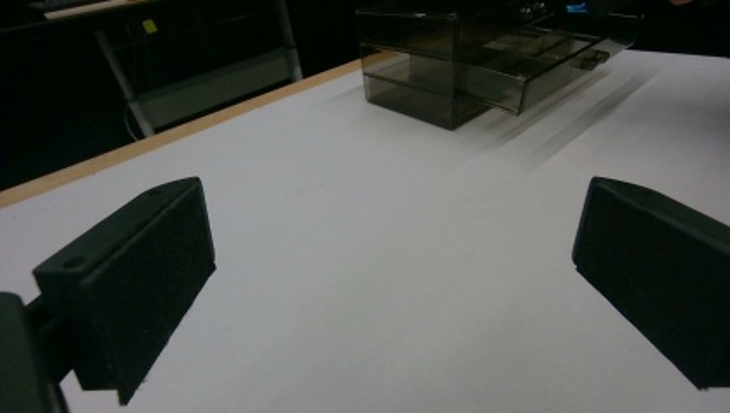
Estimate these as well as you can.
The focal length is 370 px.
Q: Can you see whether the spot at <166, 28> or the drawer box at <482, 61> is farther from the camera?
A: spot at <166, 28>
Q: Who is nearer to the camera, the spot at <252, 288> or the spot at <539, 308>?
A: spot at <539, 308>
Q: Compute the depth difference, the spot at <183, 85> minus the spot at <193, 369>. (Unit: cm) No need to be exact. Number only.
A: 136
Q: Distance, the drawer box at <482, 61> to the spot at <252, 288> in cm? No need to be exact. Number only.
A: 29
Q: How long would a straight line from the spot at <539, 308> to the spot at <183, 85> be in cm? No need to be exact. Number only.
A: 170
